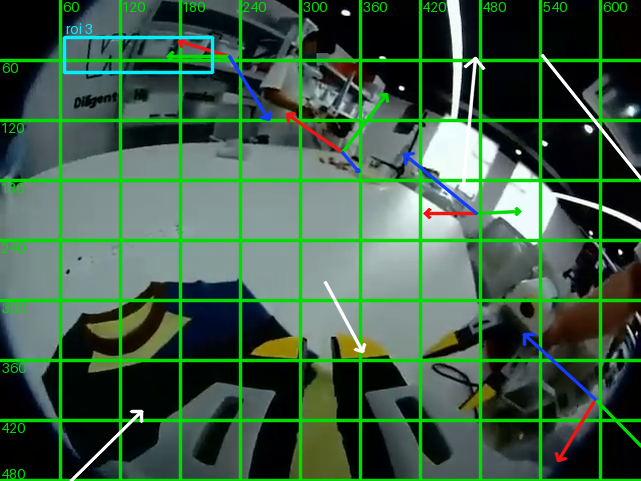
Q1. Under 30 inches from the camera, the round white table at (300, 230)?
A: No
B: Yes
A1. B

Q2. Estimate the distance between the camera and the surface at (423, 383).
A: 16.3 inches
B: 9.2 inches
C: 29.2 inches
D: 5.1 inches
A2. B

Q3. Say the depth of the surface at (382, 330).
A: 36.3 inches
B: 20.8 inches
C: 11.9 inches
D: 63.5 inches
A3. C

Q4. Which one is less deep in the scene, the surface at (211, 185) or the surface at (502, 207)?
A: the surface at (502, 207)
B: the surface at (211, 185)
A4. B

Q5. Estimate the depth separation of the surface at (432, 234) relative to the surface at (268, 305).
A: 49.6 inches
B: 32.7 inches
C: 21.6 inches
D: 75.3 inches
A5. C

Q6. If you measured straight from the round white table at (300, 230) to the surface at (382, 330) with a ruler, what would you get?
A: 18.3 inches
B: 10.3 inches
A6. B

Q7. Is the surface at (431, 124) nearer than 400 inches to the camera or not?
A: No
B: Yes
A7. B

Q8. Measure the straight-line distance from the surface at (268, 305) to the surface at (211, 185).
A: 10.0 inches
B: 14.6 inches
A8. B

